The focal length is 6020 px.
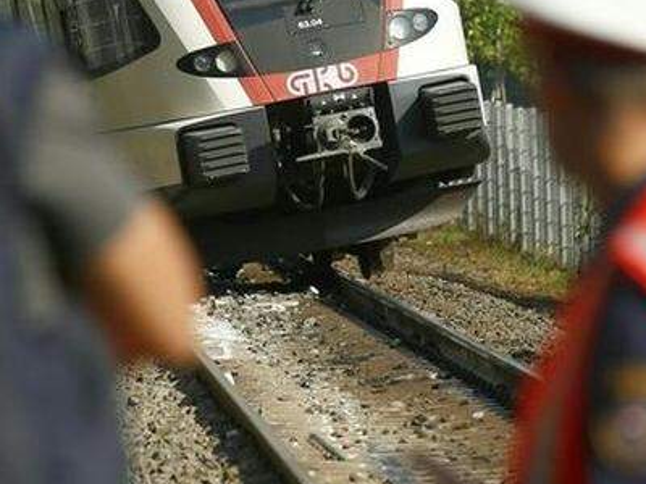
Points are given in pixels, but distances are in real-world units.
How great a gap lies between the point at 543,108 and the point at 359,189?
33966 millimetres

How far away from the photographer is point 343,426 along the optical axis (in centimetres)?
3193

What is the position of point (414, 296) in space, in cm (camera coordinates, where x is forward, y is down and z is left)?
(4912, 44, -74)

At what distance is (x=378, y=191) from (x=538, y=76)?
34.4 m

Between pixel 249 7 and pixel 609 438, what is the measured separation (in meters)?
33.5

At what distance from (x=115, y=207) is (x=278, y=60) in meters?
33.6

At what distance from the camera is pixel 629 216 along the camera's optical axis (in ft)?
20.8

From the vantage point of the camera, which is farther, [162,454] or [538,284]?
[538,284]

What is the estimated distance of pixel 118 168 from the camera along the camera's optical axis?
19.9 feet

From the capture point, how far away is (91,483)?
592 centimetres

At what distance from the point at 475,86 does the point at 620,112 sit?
34012 millimetres

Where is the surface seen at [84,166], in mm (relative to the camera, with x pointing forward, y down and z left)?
(5942, -74, 235)

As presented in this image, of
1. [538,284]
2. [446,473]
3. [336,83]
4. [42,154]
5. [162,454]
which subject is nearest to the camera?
[42,154]

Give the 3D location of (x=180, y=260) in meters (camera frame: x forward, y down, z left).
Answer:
(6.14, 0.02, 0.15)

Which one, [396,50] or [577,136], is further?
[396,50]

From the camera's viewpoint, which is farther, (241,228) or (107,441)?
(241,228)

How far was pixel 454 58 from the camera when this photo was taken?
40.4 m

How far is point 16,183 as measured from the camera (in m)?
5.87

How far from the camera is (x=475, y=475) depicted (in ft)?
89.9

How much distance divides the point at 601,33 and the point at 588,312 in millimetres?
310

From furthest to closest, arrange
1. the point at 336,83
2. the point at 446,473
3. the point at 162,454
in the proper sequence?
1. the point at 336,83
2. the point at 162,454
3. the point at 446,473

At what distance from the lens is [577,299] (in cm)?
649

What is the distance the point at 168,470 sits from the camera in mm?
28637
